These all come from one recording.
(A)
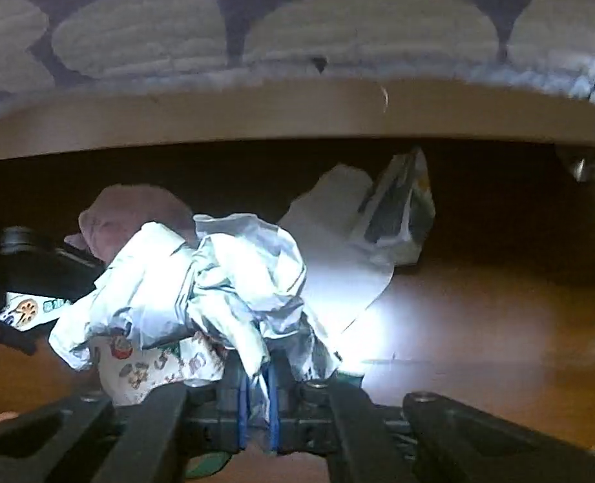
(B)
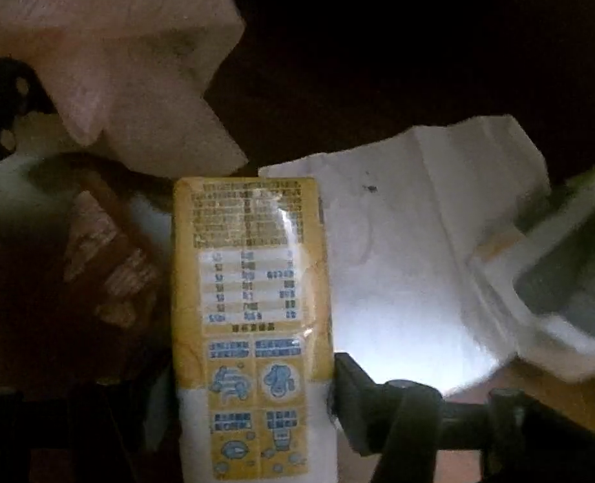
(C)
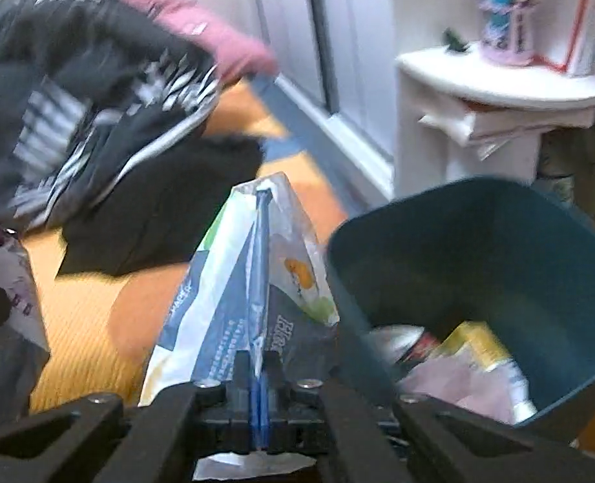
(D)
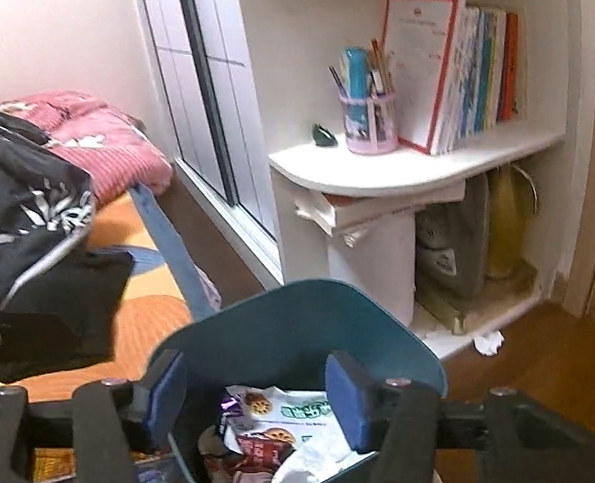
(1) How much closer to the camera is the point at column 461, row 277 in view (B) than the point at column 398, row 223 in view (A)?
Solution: 17.1cm
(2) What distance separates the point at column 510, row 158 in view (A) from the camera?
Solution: 46.2cm
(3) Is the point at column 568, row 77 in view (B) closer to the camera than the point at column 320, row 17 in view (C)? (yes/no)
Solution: yes
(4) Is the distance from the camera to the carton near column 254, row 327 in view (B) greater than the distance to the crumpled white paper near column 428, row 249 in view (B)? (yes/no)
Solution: no
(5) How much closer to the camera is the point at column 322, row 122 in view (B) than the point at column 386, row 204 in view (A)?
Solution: 19.4cm
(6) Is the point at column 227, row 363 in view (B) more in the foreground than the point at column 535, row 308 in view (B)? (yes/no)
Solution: yes
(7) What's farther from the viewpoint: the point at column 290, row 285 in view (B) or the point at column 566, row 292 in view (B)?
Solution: the point at column 566, row 292 in view (B)
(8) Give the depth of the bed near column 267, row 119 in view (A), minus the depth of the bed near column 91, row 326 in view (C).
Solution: -13.2cm
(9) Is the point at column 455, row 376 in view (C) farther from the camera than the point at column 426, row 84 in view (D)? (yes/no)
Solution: no
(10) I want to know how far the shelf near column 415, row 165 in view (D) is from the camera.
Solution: 77.4cm
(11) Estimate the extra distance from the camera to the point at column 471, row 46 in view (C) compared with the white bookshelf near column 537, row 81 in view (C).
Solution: 11.5cm
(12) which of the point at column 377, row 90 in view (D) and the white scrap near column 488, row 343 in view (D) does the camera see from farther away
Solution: the white scrap near column 488, row 343 in view (D)
